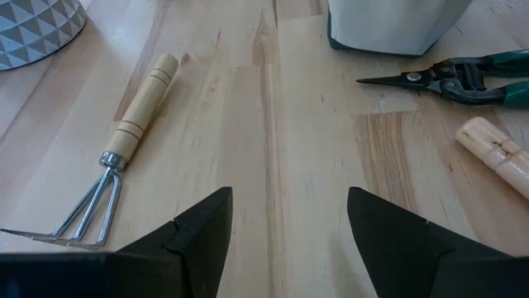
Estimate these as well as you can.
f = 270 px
Q1. With 12 o'clock as straight ahead, which is closer to the direction of the wooden handle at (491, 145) for a viewer at the camera looking where it looks: 9 o'clock or 3 o'clock?
A1. 3 o'clock

Q2. Starting from the middle of the photo, should the arm slide left or right to avoid the wooden handle?
A2. left

